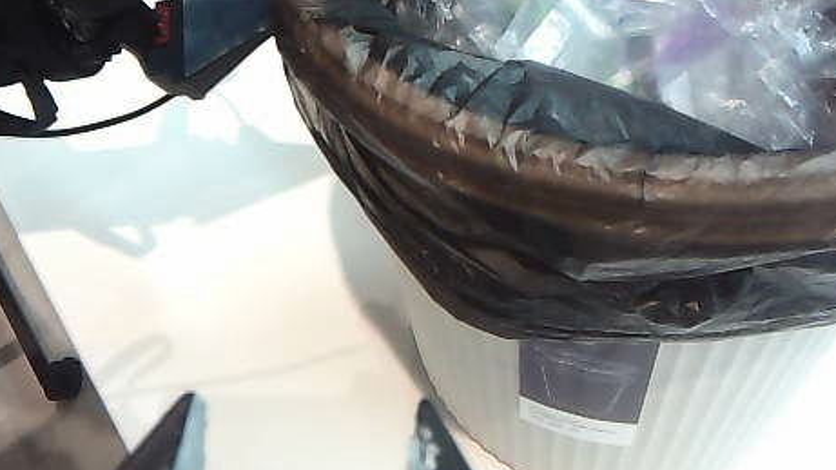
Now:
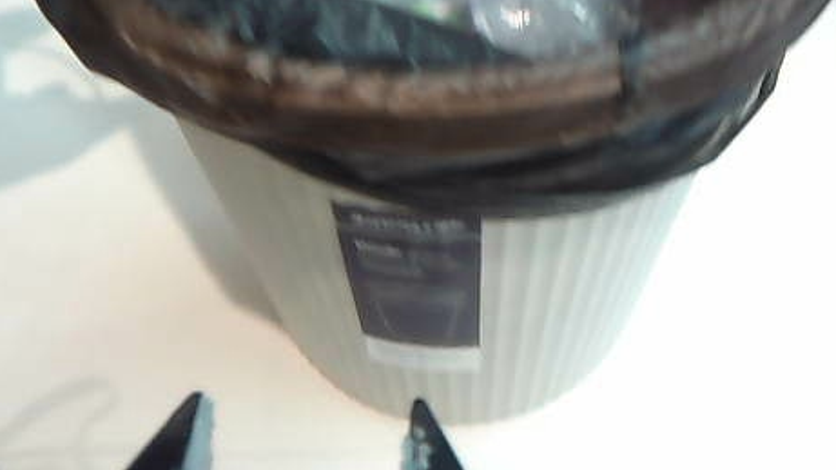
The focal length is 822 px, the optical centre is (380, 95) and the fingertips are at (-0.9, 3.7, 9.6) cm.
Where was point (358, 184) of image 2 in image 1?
[560, 255]
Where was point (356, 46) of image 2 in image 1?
[585, 125]
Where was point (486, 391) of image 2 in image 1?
[633, 467]
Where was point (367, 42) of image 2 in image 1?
[595, 123]
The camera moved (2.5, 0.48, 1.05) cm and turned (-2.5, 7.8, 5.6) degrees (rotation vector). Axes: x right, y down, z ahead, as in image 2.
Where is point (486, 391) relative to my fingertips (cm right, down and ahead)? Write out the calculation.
Same point in image 1: (633, 467)
Lens distortion: small
With the camera's turn undone = (633, 467) rotated by (2.5, -7.8, -5.6) degrees = (543, 393)
Disparity in x = 543 - 486 = 57 px
Pixels from centre = 543 - 380 = 163 px
Depth = (focal length * move right - pixels from centre * move ahead) / disparity = (822 * 2.5 - 163 * 1.05) / 57 = (2055 - 171.15) / 57 = 1883.85 / 57 = 33.0 cm
Right of the camera = (x - centre x) * depth / focal length = (486 - 380) * 33.0 / 822 = 4.3 cm
Down from the camera = (y - centre y) * depth / focal length = (391 - 95) * 33.0 / 822 = 11.9 cm
From the fingertips = (right, down, depth) - fingertips = (4.3, 11.9, 33.0) - (-0.9, 3.7, 9.6) = (5.2, 8.2, 23.4) cm
Between the fingers? no
